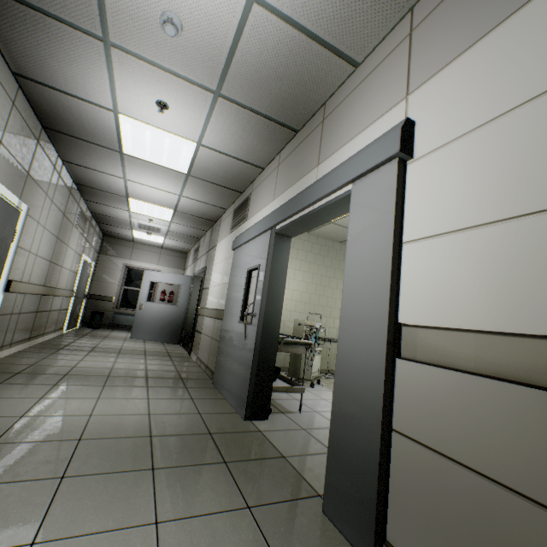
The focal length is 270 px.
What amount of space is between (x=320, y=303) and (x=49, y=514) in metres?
5.86

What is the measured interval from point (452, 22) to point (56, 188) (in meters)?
5.84

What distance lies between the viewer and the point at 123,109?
3.26 metres

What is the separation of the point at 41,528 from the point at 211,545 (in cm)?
78

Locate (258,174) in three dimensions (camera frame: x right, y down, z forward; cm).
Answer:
(-24, -156, 431)

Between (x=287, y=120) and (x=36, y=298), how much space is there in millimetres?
5317

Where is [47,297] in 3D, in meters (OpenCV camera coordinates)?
(-4.57, 0.47, 5.52)

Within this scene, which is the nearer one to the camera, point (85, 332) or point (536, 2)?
point (536, 2)

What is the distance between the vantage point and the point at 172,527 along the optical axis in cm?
136

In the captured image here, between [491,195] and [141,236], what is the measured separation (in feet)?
32.3

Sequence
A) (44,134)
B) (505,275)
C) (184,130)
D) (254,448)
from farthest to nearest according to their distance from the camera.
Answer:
(44,134) → (184,130) → (254,448) → (505,275)

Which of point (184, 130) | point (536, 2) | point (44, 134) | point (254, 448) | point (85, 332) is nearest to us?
point (536, 2)

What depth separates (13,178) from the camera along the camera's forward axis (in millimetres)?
3402

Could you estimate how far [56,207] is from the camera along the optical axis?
16.4 feet

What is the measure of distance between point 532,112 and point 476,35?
0.64 metres

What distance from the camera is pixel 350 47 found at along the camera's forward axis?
2186mm

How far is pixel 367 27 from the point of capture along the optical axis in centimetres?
203

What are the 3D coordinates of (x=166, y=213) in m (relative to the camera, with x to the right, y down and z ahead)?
(-2.62, -1.47, 6.68)

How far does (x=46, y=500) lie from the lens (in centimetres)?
143

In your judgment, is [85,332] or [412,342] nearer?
[412,342]

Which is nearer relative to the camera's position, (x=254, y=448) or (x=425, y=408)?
(x=425, y=408)

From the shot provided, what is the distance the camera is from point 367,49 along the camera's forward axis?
2188mm

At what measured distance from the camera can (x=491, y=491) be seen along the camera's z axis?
3.29 ft
